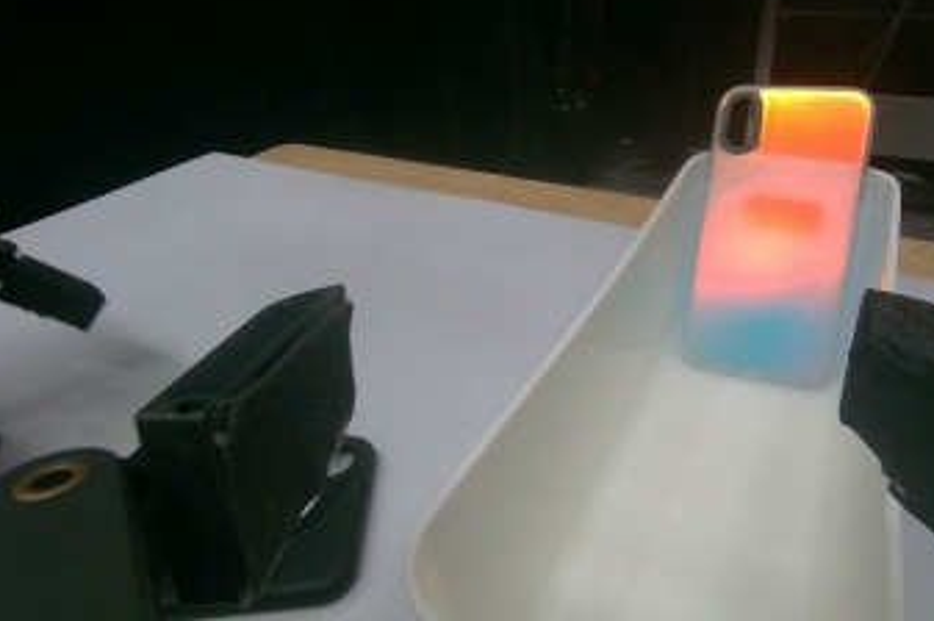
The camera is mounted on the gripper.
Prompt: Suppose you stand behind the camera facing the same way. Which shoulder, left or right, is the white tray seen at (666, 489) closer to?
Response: Right

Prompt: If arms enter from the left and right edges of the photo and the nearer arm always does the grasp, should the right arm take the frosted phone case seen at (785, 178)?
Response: Yes

